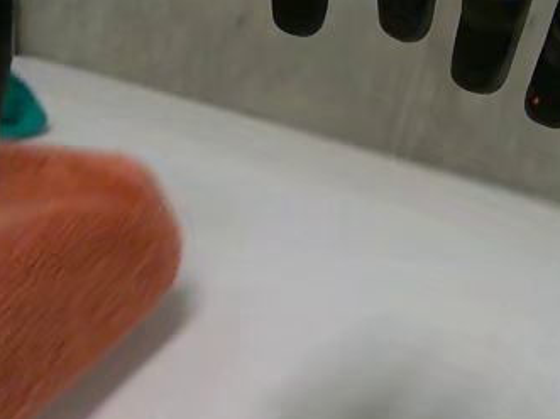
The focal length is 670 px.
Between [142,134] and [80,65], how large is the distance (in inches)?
14.29

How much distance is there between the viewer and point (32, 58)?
933mm

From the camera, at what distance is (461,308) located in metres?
0.354

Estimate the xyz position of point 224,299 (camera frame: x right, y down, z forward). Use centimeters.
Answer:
(-2.7, 4.4, 31.9)

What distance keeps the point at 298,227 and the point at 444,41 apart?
317mm

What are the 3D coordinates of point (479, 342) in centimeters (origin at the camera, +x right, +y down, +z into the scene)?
(9.7, 6.5, 31.9)

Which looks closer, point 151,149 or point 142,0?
point 151,149

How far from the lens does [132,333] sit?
0.277 metres

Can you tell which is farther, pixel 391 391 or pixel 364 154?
pixel 364 154

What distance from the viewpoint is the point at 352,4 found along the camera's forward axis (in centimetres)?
69.8

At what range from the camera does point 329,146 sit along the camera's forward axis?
2.292 ft

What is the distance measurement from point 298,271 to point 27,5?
0.742 m

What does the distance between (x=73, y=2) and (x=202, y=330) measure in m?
0.720

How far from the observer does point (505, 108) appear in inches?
25.21

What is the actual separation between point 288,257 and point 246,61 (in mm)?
442

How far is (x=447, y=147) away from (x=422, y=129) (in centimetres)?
3.2

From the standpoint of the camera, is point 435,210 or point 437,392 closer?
point 437,392

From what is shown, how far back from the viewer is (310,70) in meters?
0.736

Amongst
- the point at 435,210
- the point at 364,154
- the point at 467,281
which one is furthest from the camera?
the point at 364,154

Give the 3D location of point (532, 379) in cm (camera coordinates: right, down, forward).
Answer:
(11.3, 7.6, 29.3)

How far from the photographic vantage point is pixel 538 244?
1.608 ft

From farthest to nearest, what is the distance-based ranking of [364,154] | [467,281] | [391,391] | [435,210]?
[364,154]
[435,210]
[467,281]
[391,391]

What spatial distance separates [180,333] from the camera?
0.929 feet
